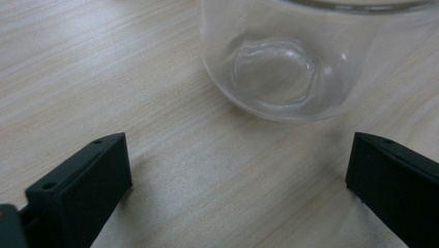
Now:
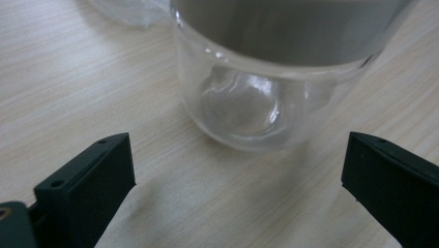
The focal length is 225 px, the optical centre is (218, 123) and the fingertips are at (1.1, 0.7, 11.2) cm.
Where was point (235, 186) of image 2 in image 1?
[263, 161]
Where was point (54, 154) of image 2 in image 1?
[65, 124]
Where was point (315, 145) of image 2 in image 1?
[355, 116]
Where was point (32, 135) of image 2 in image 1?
[42, 104]
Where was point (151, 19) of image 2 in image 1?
out of view
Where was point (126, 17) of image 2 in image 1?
out of view
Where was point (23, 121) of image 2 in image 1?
[32, 89]
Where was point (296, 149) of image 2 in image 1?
[333, 120]
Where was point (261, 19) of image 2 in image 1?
out of view
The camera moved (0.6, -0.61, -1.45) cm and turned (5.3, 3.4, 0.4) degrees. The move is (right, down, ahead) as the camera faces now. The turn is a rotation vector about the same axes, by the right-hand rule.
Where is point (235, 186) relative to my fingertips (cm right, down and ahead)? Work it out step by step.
In image 1: (263, 161)
Lens distortion: small
With the camera's turn undone = (263, 161) rotated by (-5.3, -3.4, -0.4) degrees = (250, 182)
Disparity in x = 250 - 235 = 15 px
Pixels from centre = 250 - 218 = 32 px
Depth = (focal length · move right - pixels from centre · move ahead) / disparity = (225 · 0.6 - 32 · (-1.45)) / 15 = (135 - (-46.4)) / 15 = 181.4 / 15 = 12.1 cm
Right of the camera = (x - centre x) · depth / focal length = (235 - 218) · 12.1 / 225 = 0.9 cm
Down from the camera = (y - centre y) · depth / focal length = (186 - 123) · 12.1 / 225 = 3.4 cm
Offset = (right, down, depth) - fingertips = (0.9, 3.4, 12.1) - (1.1, 0.7, 11.2) = (-0.2, 2.7, 0.9) cm
Between the fingers? no
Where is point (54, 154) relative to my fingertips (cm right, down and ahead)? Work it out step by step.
In image 1: (65, 124)
Lens distortion: small
With the camera's turn undone = (65, 124) rotated by (-5.3, -3.4, -0.4) degrees = (44, 147)
Disparity in x = 44 - 54 = -10 px
Pixels from centre = 44 - 218 = -174 px
Depth = (focal length · move right - pixels from centre · move ahead) / disparity = (225 · 0.6 - (-174) · (-1.45)) / (-10) = (135 - 252.3) / (-10) = -117.3 / (-10) = 11.7 cm
Right of the camera = (x - centre x) · depth / focal length = (54 - 218) · 11.7 / 225 = -8.5 cm
Down from the camera = (y - centre y) · depth / focal length = (154 - 123) · 11.7 / 225 = 1.6 cm
Offset = (right, down, depth) - fingertips = (-8.5, 1.6, 11.7) - (1.1, 0.7, 11.2) = (-9.6, 0.9, 0.5) cm
Between the fingers? no
